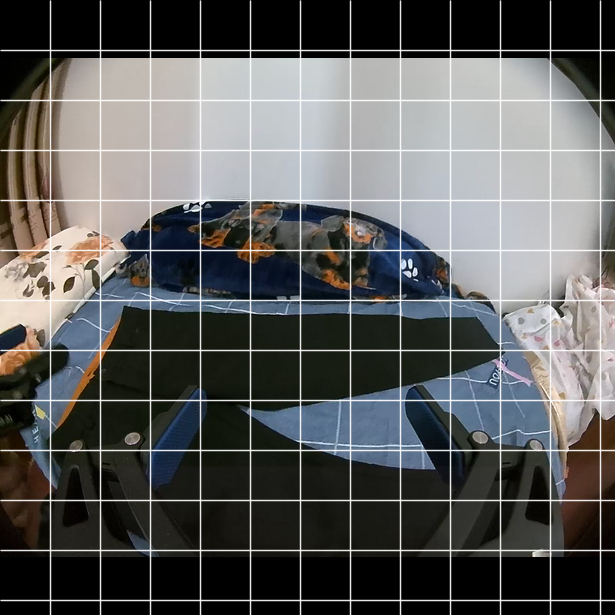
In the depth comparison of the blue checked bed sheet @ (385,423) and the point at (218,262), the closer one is the blue checked bed sheet @ (385,423).
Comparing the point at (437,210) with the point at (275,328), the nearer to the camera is the point at (275,328).
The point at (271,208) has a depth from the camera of 20.1 inches.
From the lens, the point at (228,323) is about 16.1 inches away.
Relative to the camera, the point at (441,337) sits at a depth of 16.7 inches.
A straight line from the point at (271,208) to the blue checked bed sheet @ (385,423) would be 19.6 inches long.
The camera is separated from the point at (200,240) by 18.0 inches.
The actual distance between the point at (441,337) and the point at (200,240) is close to 21.4 inches.
